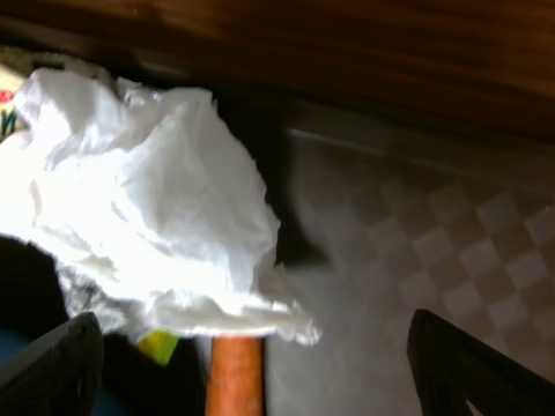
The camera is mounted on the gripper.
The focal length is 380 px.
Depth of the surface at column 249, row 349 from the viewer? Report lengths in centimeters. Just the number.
13.9

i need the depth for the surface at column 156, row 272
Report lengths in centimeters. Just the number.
12.2

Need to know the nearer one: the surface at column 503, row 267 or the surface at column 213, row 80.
surface at column 213, row 80

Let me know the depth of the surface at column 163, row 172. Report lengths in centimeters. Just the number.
10.4

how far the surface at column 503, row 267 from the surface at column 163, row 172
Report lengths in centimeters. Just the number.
12.8

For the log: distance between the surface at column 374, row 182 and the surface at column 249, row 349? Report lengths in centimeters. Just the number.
7.7

